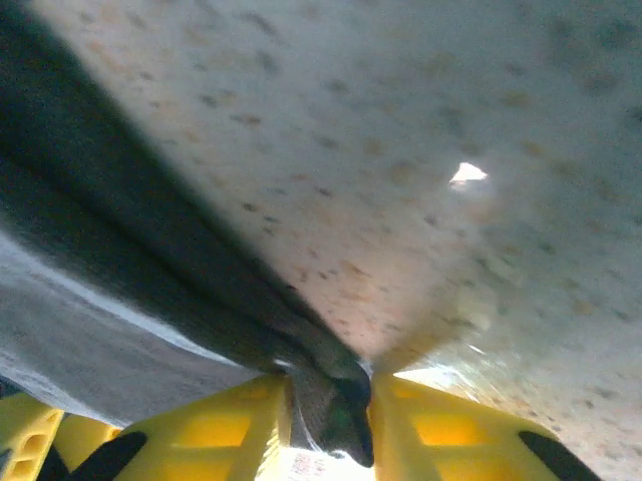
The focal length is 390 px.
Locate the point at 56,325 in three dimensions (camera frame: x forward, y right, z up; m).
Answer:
(0.111, -0.076, -0.023)

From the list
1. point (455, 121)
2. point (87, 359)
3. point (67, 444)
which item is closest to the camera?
point (455, 121)

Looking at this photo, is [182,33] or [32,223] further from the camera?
[32,223]

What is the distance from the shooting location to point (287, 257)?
0.223 feet

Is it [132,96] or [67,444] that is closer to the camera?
[132,96]

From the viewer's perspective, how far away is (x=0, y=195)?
6.3 cm

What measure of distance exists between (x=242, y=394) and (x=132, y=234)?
3.7 cm

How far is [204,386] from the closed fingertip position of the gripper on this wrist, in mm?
37

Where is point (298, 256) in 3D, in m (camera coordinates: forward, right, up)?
(0.066, -0.004, -0.002)

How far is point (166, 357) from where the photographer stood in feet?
0.339

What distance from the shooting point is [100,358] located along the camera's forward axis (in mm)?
118

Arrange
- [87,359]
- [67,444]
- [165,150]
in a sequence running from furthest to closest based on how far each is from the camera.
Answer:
[67,444] > [87,359] > [165,150]

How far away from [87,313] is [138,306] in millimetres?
36

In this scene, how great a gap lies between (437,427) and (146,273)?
2.38 inches

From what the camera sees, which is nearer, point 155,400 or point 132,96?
point 132,96

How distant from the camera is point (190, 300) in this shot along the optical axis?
0.251 ft

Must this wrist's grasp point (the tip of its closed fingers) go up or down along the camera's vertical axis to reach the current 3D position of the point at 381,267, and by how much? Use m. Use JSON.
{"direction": "up", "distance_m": 0.031}

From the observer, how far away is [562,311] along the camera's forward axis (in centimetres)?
5.2

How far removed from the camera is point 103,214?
6.9 centimetres

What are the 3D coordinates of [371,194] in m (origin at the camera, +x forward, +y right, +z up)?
(0.051, 0.006, 0.006)

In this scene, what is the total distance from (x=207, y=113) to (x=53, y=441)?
0.301 m

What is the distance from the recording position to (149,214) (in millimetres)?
68

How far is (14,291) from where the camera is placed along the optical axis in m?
0.102

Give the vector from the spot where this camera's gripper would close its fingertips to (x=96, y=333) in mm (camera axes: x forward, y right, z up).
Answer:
(13, -63, 10)

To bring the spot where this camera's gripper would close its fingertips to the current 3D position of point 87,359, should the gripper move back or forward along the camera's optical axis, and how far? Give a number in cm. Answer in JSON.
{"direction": "forward", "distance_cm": 2.8}

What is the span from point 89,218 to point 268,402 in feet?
0.152

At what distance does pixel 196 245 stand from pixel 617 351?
0.067 metres
